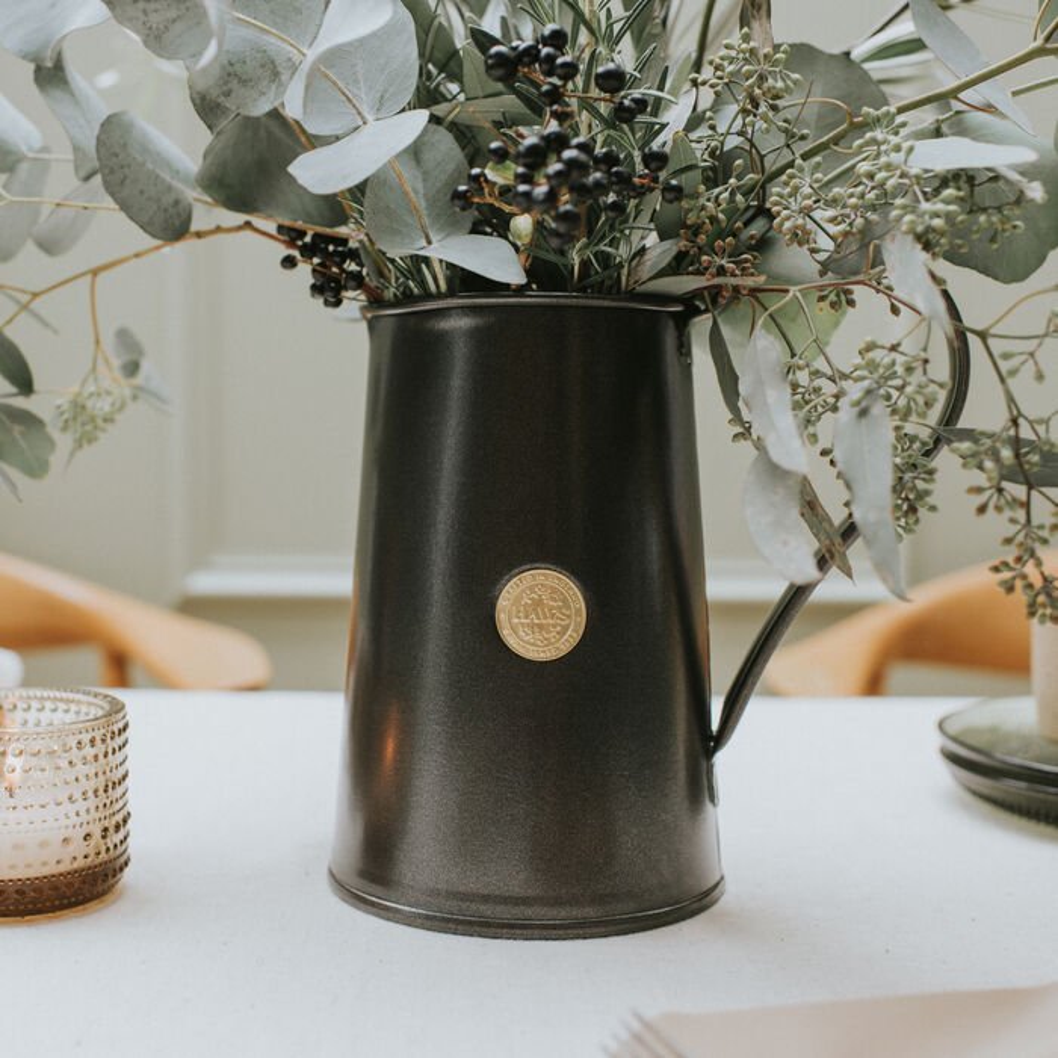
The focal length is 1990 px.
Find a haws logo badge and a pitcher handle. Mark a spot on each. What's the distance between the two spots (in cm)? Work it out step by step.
Haws logo badge: at (541, 614), depth ~ 69.1 cm
Pitcher handle: at (850, 535), depth ~ 68.0 cm
Difference across the image ~ 10.9 cm
Depth difference = 69.1 - 68.0 = 1.1 cm
Straight-line distance = sqrt(difference across the image**2 + depth difference**2) = sqrt(10.9**2 + 1.1**2) = 11.0 cm
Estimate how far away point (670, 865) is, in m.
0.718
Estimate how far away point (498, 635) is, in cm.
69.5
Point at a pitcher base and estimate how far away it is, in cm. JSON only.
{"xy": [528, 924], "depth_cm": 69.9}
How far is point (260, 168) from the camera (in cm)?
67.5
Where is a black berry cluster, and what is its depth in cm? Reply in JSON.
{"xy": [567, 180], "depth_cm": 60.5}
